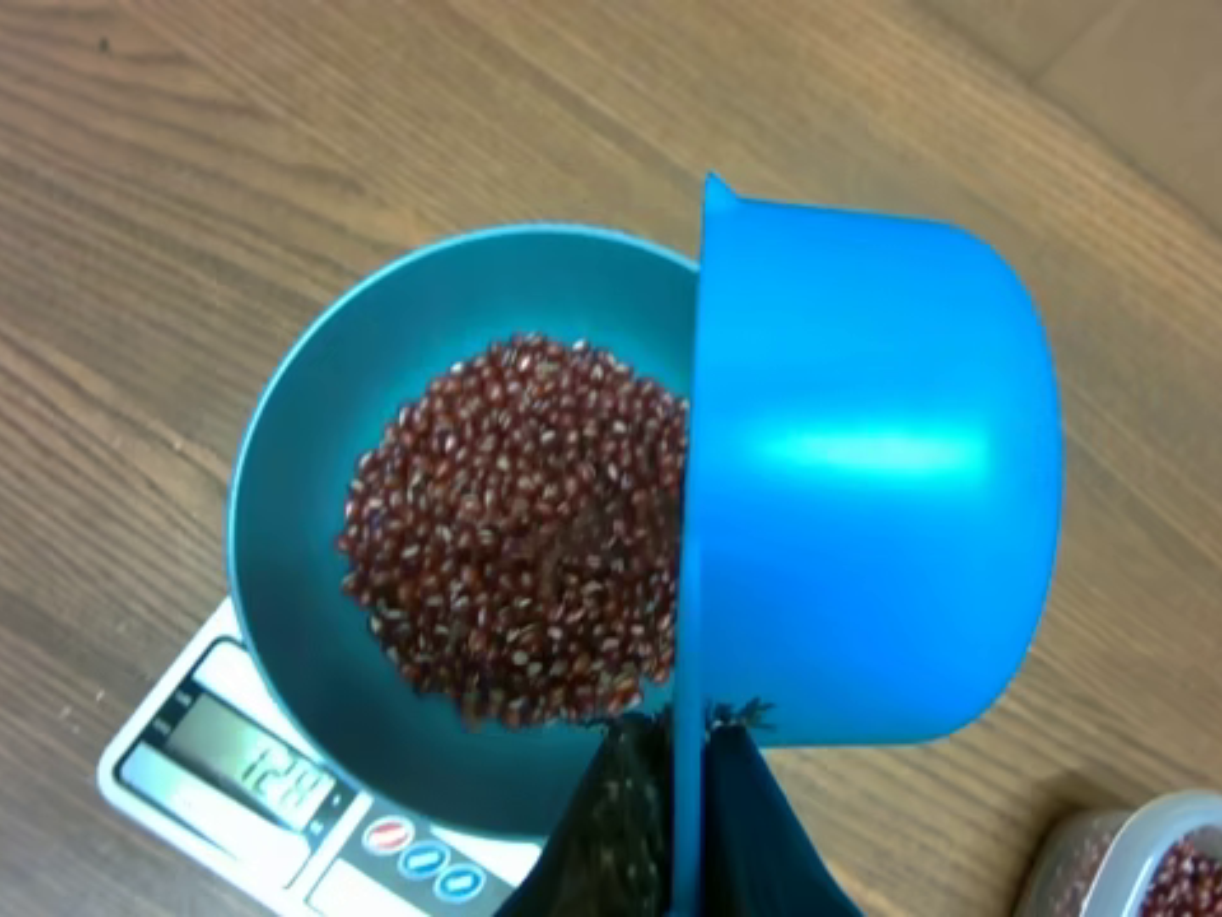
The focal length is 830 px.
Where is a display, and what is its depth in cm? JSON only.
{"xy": [250, 760], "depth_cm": 26.7}
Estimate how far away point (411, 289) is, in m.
0.233
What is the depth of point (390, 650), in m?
0.252
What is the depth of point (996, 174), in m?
0.403
